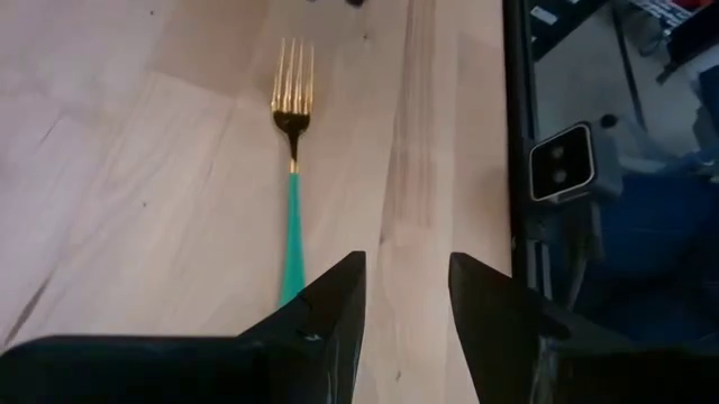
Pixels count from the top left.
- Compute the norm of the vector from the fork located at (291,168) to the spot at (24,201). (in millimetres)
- 112 millimetres
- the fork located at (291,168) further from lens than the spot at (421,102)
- no
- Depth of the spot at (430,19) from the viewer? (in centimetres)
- 28.4 centimetres
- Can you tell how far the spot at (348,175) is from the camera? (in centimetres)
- 20.9 centimetres
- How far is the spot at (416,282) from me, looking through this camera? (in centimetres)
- 20.3 centimetres
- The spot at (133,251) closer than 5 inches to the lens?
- no
